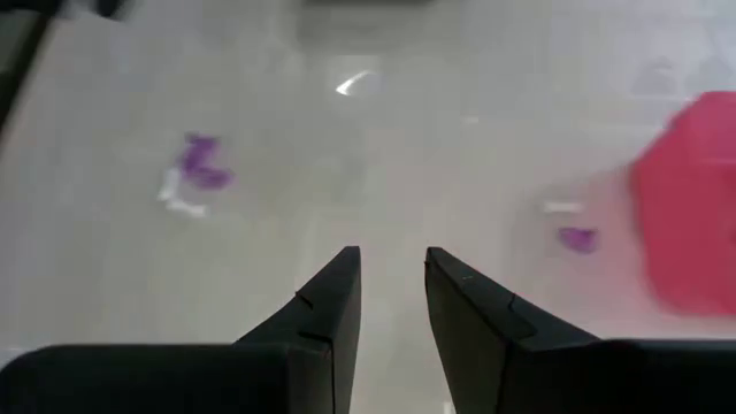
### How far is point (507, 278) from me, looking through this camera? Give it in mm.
243mm

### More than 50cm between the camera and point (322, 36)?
No

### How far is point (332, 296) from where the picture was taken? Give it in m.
0.075m

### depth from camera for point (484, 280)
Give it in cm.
8.4cm

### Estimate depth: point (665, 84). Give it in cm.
29.2cm

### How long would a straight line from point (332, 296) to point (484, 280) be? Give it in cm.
3.5cm

